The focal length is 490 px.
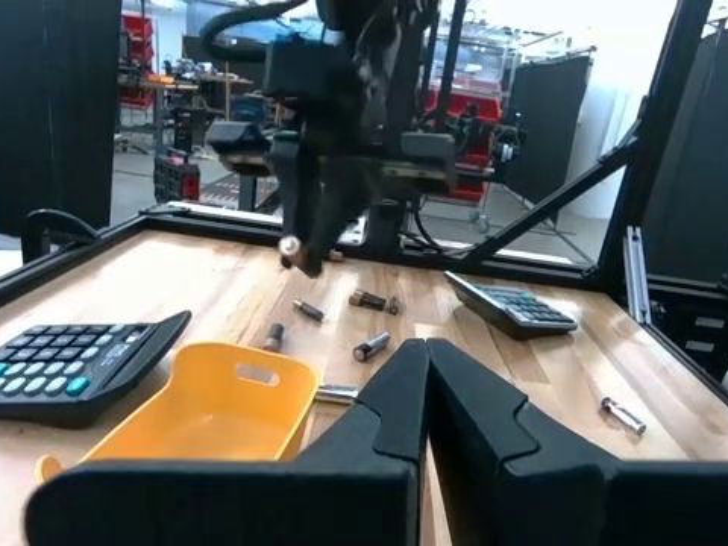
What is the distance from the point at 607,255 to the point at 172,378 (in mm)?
667

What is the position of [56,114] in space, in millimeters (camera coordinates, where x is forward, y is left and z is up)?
(2804, 1713, 884)

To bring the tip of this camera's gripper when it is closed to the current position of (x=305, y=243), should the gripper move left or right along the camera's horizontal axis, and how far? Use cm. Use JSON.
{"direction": "left", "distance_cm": 5.5}

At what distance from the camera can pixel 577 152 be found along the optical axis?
4.185 meters

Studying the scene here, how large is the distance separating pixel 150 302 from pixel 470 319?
371 millimetres

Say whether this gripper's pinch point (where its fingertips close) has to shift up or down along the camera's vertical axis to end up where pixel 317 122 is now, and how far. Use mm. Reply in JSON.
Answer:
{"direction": "up", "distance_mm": 122}

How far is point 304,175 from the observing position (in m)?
0.342

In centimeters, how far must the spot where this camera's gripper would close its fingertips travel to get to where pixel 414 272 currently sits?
64.6

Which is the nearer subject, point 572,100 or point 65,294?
point 65,294

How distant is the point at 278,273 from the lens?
67.2 centimetres

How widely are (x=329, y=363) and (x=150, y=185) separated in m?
4.423

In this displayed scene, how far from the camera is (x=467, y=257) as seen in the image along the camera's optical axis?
0.761 metres

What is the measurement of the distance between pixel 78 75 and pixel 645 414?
10.991 feet

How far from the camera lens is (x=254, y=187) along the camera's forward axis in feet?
6.193

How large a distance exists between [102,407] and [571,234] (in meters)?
4.232

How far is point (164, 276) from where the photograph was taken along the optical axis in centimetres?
61.1

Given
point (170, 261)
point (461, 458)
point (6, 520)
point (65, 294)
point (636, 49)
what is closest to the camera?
point (461, 458)

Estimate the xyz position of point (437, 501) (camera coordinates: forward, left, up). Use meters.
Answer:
(0.320, -0.049, -0.151)

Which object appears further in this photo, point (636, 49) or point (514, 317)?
point (636, 49)

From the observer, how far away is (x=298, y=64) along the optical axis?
29.8 cm

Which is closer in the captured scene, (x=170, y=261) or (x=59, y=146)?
(x=170, y=261)

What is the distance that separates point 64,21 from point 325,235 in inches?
124.86

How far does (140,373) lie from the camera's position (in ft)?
1.150

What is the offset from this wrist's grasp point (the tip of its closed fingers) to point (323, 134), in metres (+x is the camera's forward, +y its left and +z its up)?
(0.228, 0.042, 0.114)

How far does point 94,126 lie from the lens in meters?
3.100

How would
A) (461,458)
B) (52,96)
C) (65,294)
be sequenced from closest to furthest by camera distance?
(461,458) < (65,294) < (52,96)

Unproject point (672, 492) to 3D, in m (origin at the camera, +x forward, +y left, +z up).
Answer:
(0.034, -0.022, -0.016)
